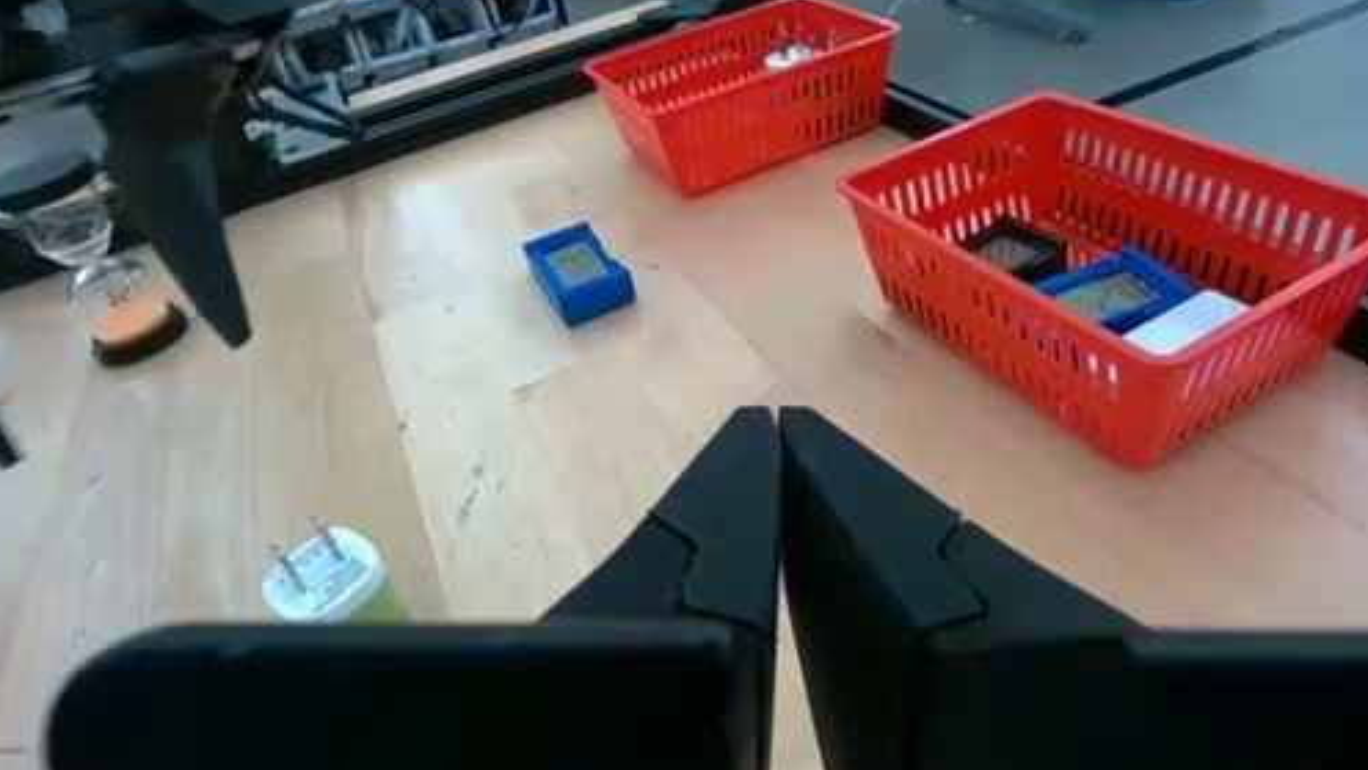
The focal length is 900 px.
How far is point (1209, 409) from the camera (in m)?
0.27
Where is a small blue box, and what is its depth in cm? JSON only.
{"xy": [586, 282], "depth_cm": 40.0}
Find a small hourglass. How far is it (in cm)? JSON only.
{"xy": [48, 191], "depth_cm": 40.9}
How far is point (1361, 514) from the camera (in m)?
0.25
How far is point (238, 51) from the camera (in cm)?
25.6
